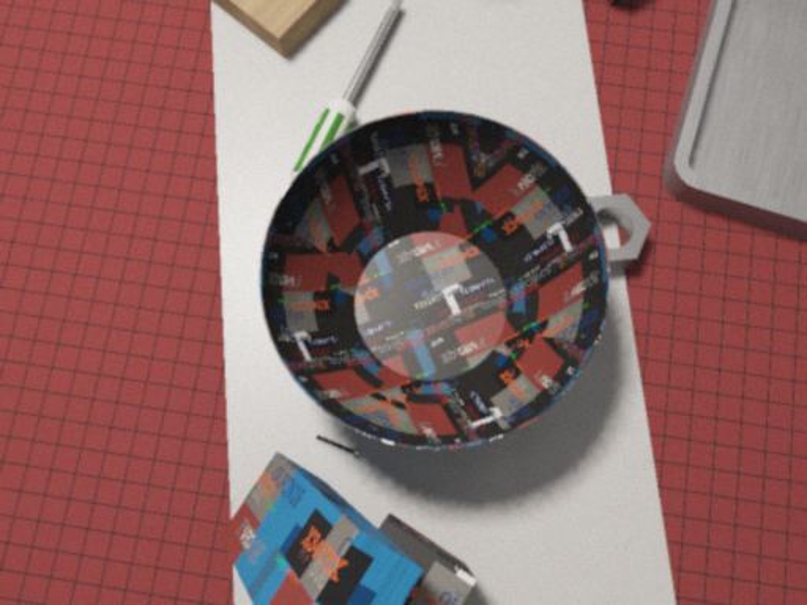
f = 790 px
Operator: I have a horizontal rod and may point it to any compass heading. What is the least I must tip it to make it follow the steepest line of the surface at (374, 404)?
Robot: 58 deg.
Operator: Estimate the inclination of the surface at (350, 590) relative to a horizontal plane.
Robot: 27 deg.
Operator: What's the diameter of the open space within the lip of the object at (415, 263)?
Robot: 0.167 m.
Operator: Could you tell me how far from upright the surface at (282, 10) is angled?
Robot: 90 deg.
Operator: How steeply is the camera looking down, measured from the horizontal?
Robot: 77 deg.
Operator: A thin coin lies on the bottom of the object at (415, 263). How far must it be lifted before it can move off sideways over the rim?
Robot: 0.073 m.
